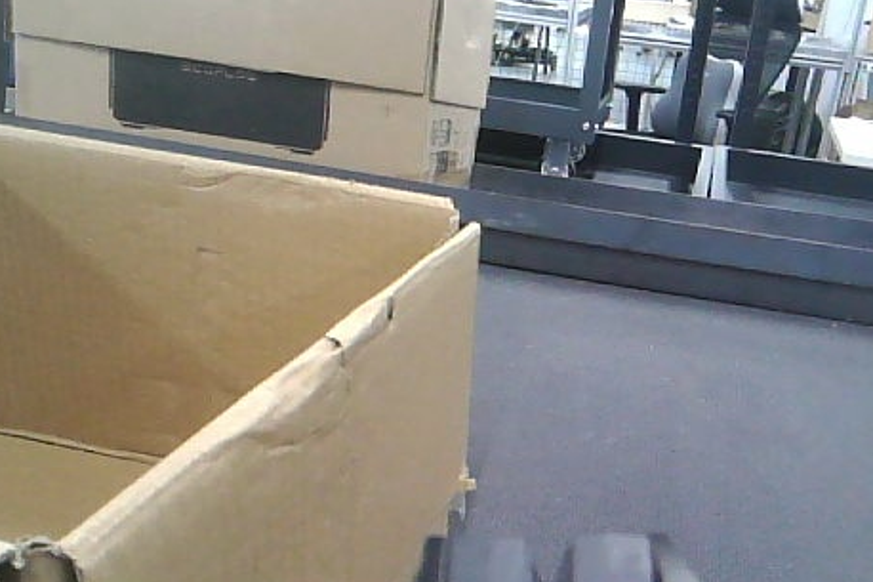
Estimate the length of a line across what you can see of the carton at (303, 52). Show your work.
Real size: about 53.9 cm
Endpoints: (13, 10), (489, 79)
Size in pixels = sqrt((489 - 13)^2 + (79 - 10)^2) = 481 px
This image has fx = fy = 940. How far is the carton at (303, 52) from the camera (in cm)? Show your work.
Depth = focal length * real size / size in pixels = 940 * 53.9 / 481 = 105.3 cm
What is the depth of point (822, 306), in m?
0.958
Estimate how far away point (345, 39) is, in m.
1.017
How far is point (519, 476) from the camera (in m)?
0.634
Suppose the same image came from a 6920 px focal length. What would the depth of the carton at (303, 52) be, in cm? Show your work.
Depth = focal length * real size / size in pixels = 6920 * 53.9 / 481 = 775.4 cm
